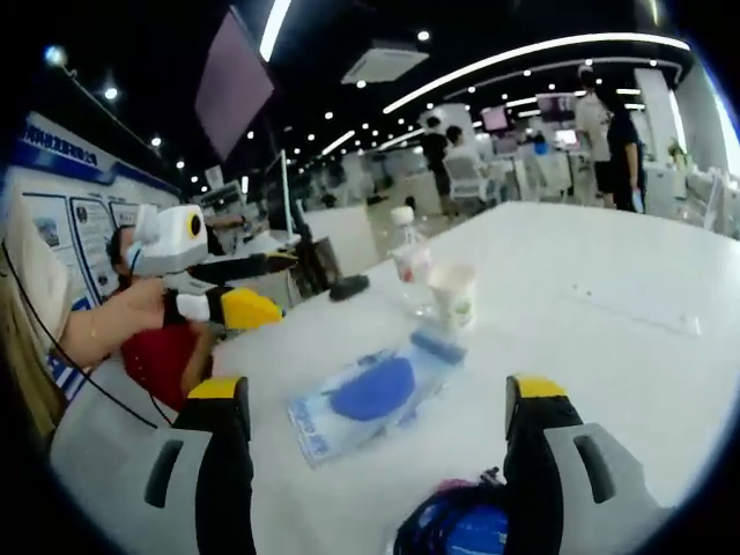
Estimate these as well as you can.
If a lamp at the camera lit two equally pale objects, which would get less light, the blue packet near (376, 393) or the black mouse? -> The black mouse.
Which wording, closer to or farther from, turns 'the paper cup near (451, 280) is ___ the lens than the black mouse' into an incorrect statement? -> Farther from.
